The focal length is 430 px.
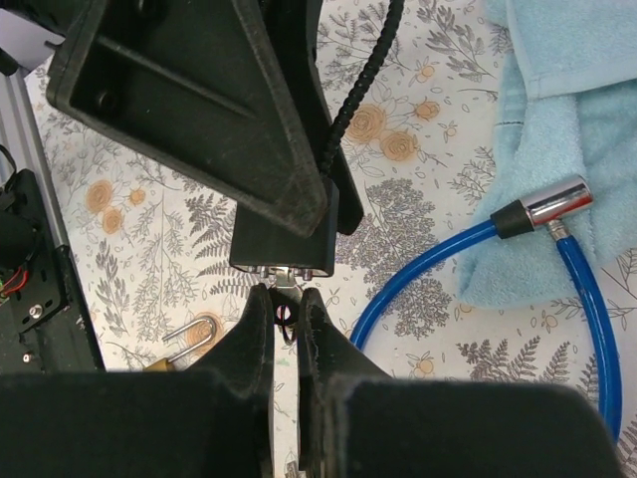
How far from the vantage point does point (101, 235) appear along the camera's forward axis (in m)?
0.454

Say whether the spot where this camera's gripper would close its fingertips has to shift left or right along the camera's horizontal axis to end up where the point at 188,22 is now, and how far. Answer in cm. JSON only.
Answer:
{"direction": "left", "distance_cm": 2.7}

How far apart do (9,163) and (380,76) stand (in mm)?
479

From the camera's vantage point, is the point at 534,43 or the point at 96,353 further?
the point at 96,353

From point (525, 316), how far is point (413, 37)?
26.1 centimetres

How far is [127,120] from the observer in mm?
128

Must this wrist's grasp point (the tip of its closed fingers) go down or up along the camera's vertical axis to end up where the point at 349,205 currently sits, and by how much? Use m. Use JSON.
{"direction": "up", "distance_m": 0.033}

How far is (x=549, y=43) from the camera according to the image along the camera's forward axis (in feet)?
1.027

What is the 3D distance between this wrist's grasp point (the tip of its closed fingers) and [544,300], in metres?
0.221

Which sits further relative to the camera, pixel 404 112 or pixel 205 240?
pixel 205 240

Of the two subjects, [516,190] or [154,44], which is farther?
[516,190]

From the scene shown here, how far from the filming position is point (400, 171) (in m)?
0.369

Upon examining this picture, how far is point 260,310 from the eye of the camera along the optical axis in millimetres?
115

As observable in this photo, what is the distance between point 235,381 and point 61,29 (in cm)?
16.5

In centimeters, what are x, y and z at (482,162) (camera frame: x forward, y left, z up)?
(35.0, -12.9, 6.0)

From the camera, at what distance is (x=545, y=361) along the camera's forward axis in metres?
0.301

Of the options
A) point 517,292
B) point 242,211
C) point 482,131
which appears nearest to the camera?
point 242,211

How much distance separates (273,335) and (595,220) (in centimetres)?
27.7

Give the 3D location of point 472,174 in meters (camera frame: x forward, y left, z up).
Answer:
(0.350, -0.121, 0.051)

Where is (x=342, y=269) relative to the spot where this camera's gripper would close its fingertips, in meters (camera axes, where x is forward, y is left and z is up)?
(0.213, -0.030, -0.005)

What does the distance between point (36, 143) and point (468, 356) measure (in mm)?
555

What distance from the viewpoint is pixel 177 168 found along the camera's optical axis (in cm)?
12.3

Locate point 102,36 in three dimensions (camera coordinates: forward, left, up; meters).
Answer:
(0.116, 0.061, 0.057)

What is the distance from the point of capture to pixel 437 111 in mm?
373

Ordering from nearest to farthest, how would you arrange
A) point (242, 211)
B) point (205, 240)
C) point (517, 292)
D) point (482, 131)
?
1. point (242, 211)
2. point (517, 292)
3. point (482, 131)
4. point (205, 240)

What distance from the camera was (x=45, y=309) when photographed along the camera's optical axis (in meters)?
0.439

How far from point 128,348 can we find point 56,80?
342 mm
